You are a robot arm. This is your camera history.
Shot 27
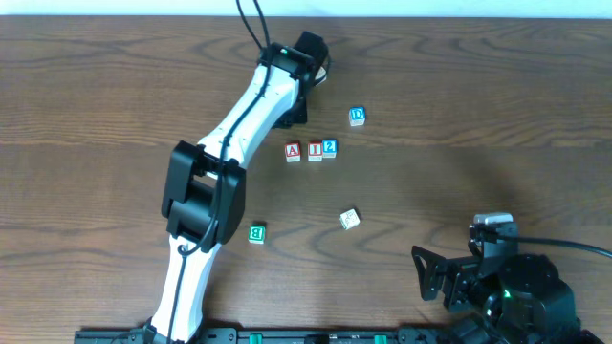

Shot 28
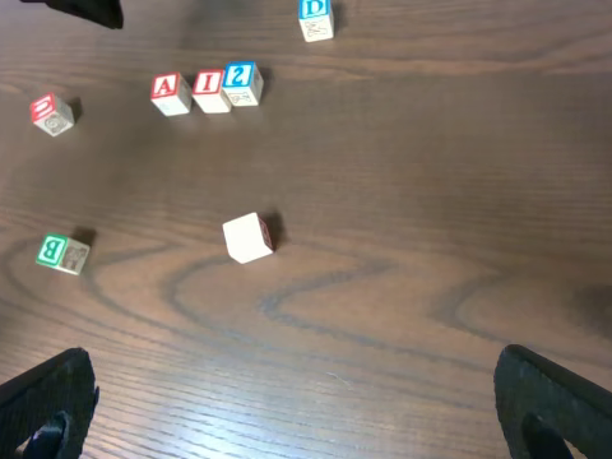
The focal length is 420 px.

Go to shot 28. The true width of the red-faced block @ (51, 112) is 0.041 m.
